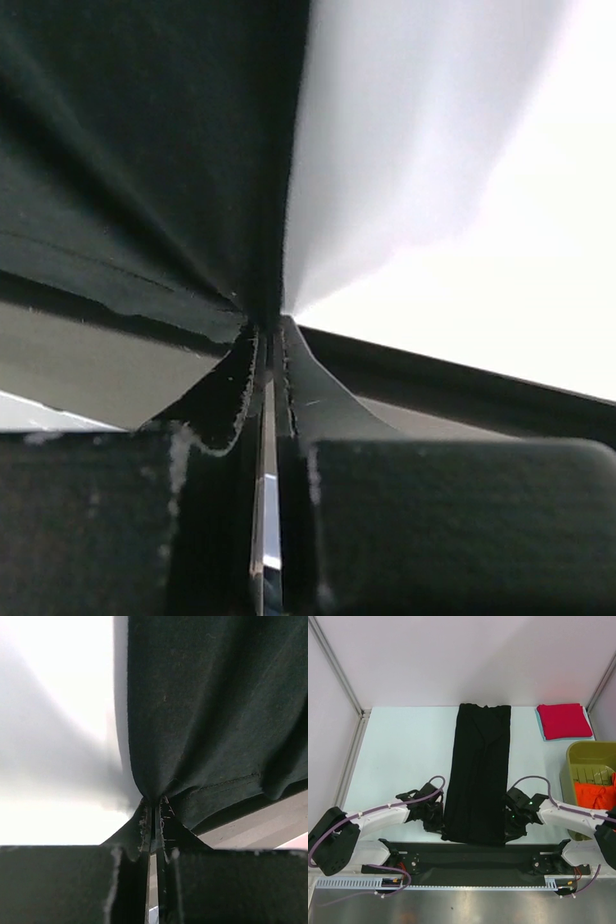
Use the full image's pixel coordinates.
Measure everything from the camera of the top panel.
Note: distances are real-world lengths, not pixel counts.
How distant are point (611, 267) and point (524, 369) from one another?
0.052m

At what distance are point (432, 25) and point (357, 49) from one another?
0.015 meters

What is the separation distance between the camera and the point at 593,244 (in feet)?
0.374

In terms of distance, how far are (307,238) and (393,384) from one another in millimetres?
63

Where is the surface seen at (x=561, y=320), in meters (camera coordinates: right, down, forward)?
(0.070, 0.003, 0.144)

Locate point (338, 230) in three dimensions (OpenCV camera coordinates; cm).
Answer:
(0.8, -2.2, 14.4)

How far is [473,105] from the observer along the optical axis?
3.84 inches

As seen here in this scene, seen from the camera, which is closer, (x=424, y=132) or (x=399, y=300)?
(x=424, y=132)

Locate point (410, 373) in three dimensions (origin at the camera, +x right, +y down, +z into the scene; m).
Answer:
(0.035, 0.023, 0.176)

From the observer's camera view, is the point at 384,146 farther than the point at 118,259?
No

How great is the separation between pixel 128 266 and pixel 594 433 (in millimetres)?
170

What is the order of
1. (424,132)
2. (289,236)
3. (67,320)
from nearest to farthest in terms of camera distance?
(424,132), (289,236), (67,320)

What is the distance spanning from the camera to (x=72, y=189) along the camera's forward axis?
0.165 m

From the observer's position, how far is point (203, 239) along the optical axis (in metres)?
0.161

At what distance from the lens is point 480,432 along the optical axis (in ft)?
0.557

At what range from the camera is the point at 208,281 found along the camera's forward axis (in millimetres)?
171

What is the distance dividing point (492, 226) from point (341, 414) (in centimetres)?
6.3

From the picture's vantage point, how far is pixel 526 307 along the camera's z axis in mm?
145

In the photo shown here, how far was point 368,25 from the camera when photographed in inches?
3.66

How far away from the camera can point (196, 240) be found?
0.533 ft

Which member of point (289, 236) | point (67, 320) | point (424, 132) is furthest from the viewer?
point (67, 320)

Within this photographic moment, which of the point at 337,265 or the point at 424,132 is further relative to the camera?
the point at 337,265
